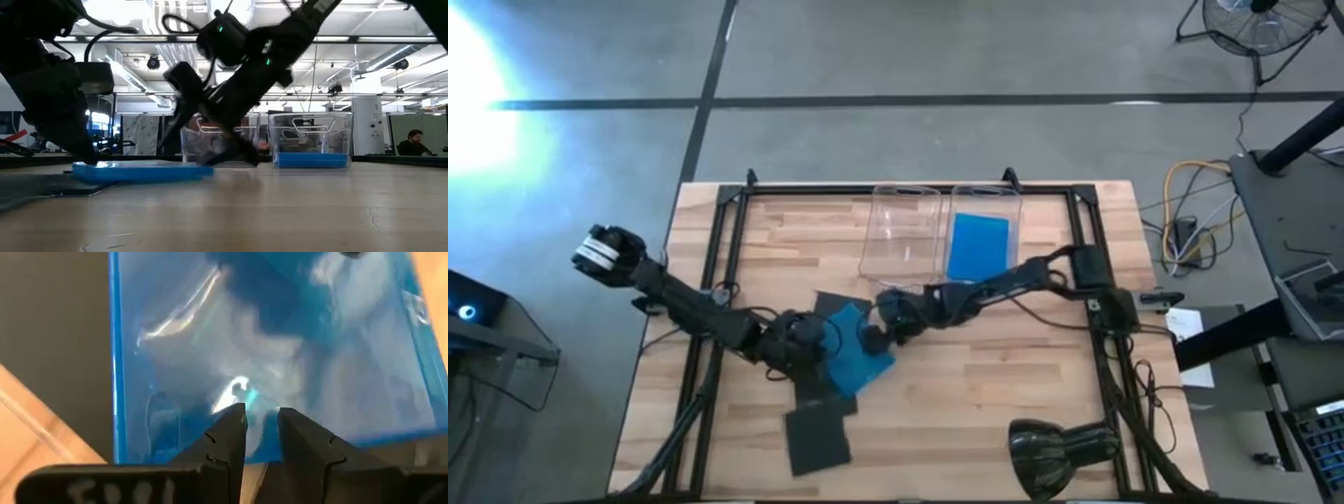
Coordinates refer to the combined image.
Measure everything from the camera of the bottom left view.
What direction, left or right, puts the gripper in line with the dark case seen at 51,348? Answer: left
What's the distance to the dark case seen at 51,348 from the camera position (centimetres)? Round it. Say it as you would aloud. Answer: ten centimetres
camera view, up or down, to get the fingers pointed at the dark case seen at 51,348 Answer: up
